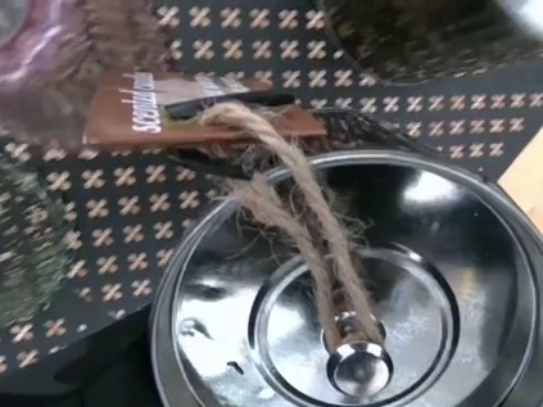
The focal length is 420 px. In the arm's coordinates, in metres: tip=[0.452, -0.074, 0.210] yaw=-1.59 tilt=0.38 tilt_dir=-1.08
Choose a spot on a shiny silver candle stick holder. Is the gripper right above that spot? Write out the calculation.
Shiny silver candle stick holder: at (360, 371)
Going straight down, the gripper lands at: (348, 307)
Error right in the image ≈ -0.013 m (measured parallel to the ground, though from here the point appears right of the landing spot)
Error up in the image ≈ 0.002 m
Image right, in the arm's axes = (cos(yaw), sin(yaw)) = (cos(-1.59), sin(-1.59)) = (-0.019, -1.000)
Image up, in the arm's axes = (-sin(yaw), cos(yaw)) = (1.000, -0.019)
Move = error right × image right + error up × image up = -0.013 × (-0.019, -1.000) + 0.002 × (1.000, -0.019) = (0.002, 0.013) m
Target = tip + move = (0.452, -0.074) + (0.002, 0.013) = (0.454, -0.061) m
Length of the move = √(0.002² + 0.013²) = 0.013 m
Lined up (within 0.02 m)? 0.013 < 0.02, so yes
